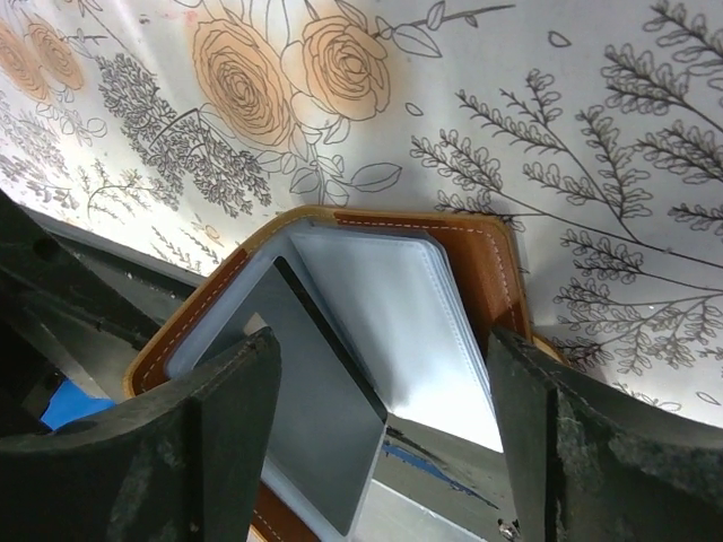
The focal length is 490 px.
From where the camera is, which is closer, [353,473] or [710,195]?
[710,195]

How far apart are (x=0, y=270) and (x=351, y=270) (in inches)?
3.86

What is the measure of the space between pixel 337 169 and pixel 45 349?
111mm

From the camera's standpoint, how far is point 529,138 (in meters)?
0.104

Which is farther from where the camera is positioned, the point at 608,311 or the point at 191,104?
the point at 191,104

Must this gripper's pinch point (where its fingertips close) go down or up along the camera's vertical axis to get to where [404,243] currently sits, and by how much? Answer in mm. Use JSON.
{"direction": "up", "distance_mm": 28}

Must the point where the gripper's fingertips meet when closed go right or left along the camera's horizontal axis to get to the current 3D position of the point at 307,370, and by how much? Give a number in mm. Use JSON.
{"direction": "left", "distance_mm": 26}

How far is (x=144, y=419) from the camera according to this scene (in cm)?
8.1

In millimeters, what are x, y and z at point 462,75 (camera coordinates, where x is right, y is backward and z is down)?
(22, -104, -42)

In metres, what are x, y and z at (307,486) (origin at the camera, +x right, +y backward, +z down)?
(-0.019, -0.171, 0.075)

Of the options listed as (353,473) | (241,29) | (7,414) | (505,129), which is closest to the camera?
(505,129)

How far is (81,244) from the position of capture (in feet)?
1.193

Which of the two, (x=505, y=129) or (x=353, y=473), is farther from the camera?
(x=353, y=473)

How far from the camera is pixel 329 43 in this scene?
0.119 metres

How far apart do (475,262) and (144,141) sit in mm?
150

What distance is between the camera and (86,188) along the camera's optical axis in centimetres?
28.0

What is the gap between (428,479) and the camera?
263 mm

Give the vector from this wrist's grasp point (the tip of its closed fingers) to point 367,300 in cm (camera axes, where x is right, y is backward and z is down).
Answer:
(-0.5, -1.6, -1.0)

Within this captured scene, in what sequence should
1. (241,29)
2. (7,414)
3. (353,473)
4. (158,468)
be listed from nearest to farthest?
1. (158,468)
2. (241,29)
3. (7,414)
4. (353,473)

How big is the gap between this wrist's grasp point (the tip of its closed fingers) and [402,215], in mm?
37

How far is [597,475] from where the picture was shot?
2.82 inches

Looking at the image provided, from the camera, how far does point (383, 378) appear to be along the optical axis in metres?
0.195

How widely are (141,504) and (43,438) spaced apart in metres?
0.017

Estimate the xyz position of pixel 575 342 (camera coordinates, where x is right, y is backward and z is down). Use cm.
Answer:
(6.1, -13.6, 2.0)

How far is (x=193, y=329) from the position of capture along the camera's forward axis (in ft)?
0.441

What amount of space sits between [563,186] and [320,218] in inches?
3.17

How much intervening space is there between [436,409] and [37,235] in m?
0.146
